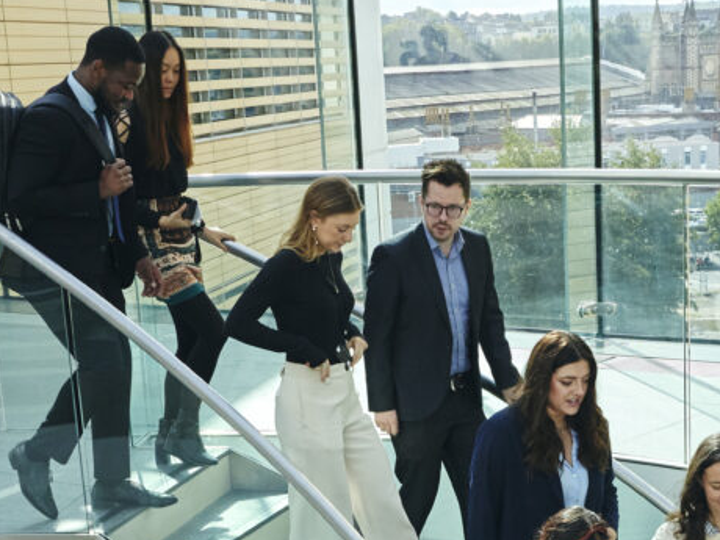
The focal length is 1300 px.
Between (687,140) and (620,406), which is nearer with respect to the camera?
(620,406)

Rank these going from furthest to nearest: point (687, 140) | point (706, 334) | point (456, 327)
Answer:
point (687, 140), point (706, 334), point (456, 327)

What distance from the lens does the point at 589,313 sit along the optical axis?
5742 mm

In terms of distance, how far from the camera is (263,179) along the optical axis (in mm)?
6408

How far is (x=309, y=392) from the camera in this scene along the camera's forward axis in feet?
14.5

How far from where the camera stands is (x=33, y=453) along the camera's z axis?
15.5ft

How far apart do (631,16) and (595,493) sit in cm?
428

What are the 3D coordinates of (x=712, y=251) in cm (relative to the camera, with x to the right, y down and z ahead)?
(146, -8, 527)

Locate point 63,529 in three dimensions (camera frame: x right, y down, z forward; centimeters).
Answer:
(-108, 96, 489)

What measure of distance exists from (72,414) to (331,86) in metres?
4.61

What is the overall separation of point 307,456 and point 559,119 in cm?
399

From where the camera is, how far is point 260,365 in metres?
5.12

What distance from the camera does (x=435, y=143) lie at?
860 centimetres

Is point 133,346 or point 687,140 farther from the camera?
point 687,140

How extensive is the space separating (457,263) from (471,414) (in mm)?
542

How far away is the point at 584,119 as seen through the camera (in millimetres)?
7801

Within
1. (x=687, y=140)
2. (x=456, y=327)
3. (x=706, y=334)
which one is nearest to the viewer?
(x=456, y=327)

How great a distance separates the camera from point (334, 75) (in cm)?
885

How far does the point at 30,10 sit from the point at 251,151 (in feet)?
7.66

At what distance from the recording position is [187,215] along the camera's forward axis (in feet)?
16.3

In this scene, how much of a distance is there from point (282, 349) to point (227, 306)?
1.85 meters

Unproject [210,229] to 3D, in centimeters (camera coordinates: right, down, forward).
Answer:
(-58, -16, 528)

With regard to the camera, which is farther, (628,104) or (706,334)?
(628,104)
